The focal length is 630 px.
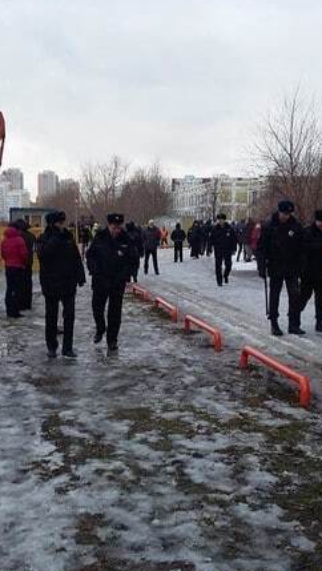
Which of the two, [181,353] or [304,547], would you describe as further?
[181,353]

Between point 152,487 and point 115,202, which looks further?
point 115,202

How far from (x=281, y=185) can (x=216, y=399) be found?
16.5 meters

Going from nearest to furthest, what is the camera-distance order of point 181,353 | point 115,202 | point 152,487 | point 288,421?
point 152,487
point 288,421
point 181,353
point 115,202

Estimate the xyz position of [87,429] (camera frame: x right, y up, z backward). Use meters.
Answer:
(-0.60, -1.17, -5.09)

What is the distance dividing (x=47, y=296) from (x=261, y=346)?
3.09 m

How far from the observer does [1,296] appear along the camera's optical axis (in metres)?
15.1

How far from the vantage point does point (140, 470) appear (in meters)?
4.19

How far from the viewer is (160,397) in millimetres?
6109

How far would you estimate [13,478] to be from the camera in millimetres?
4038

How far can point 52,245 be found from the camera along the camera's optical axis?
820 cm

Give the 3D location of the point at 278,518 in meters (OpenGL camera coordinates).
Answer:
(0.67, -1.32, -3.53)

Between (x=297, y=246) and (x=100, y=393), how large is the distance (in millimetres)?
4757

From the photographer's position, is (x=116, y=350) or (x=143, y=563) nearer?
(x=143, y=563)

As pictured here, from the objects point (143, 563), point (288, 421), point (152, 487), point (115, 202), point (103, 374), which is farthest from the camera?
point (115, 202)

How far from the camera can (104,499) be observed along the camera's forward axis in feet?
12.2

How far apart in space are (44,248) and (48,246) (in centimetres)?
8

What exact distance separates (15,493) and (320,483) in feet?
6.34

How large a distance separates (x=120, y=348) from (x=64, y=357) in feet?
3.11

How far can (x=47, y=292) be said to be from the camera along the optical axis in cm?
814

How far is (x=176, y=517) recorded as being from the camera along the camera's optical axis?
3524 mm

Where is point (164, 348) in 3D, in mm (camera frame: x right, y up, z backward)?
(46, -869, -8733)

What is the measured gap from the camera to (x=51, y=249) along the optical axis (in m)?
8.17
